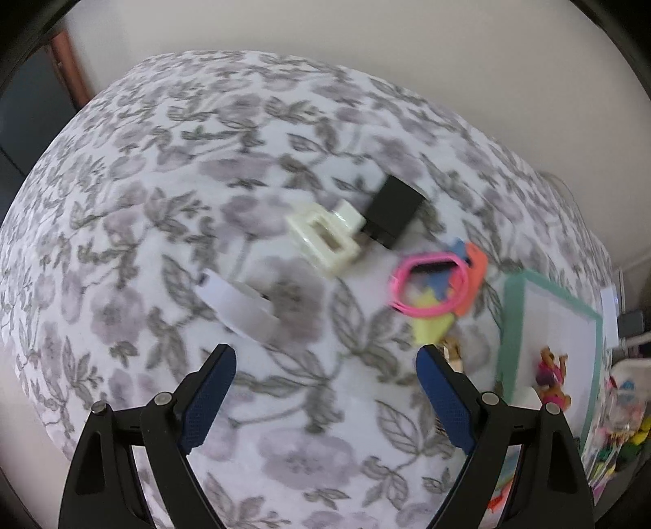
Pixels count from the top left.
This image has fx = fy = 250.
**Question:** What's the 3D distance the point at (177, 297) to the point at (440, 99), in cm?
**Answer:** 46.5 cm

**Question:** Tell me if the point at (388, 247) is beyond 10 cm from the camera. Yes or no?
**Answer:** yes

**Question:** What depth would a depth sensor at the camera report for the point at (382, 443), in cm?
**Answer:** 16.2 cm

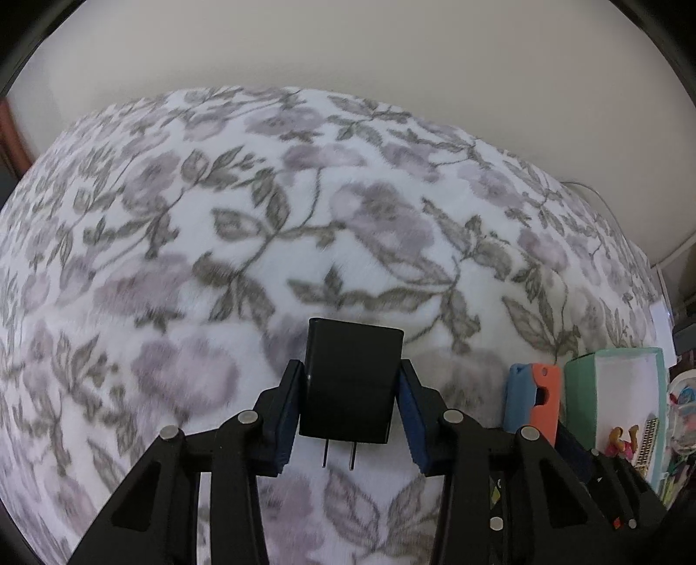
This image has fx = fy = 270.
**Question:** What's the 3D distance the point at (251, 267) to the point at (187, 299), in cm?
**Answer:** 4.2 cm

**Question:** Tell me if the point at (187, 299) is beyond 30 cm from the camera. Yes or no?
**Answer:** no

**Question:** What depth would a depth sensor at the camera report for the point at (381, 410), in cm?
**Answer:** 10.1 cm

